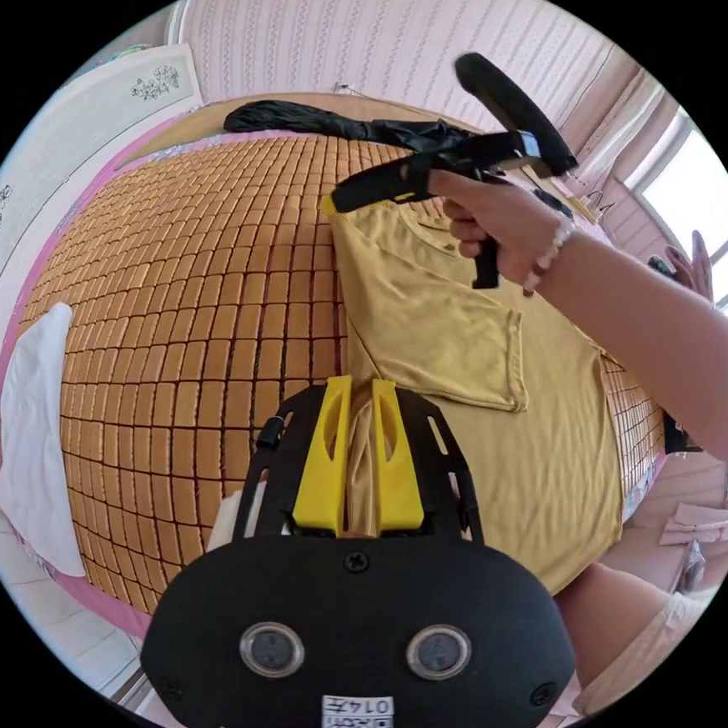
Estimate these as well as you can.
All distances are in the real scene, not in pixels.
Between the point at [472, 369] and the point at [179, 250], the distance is 41.5 cm.
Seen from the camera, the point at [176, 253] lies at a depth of 24.6 cm.
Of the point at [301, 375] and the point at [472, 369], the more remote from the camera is the point at [472, 369].
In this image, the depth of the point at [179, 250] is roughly 24.8 cm.
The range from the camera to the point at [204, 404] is 19.0 cm.
